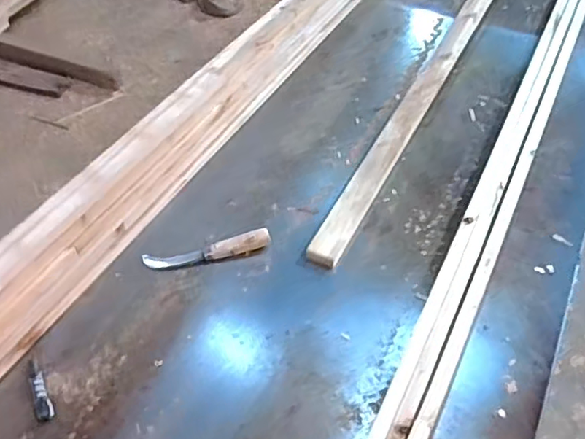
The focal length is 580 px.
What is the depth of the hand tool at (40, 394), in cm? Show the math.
Opposite edges: (31, 359), (47, 421)
True span across the view ≈ 7.6 cm
Span in pixels = √((47 − 31)² + (421 − 359)²) = 64 px
Distance from the camera = focal length × true span / span in pixels = 580 × 7.6 / 64 = 68.9 cm
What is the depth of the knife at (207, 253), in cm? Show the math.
Opposite edges: (145, 265), (271, 237)
True span across the view ≈ 18.2 cm
Span in pixels = √((271 − 145)² + (265 − 237)²) = 129 px
Distance from the camera = focal length × true span / span in pixels = 580 × 18.2 / 129 = 81.8 cm
